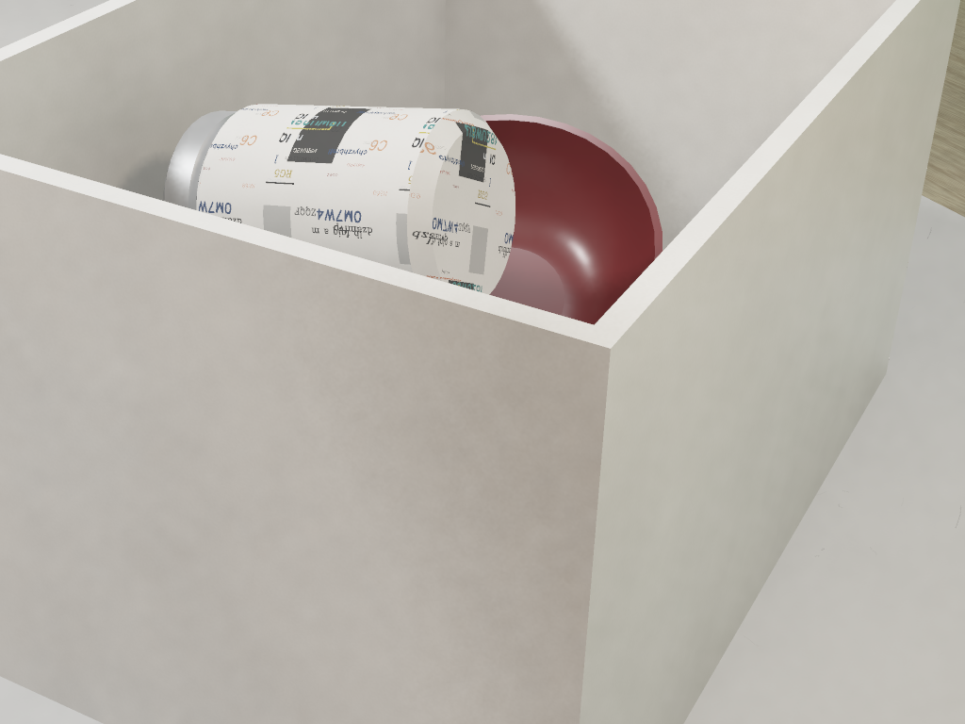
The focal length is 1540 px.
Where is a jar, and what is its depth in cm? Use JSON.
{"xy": [358, 184], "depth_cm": 51.2}
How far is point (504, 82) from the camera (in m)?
0.79
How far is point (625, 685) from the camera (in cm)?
47.5
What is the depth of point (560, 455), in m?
0.40
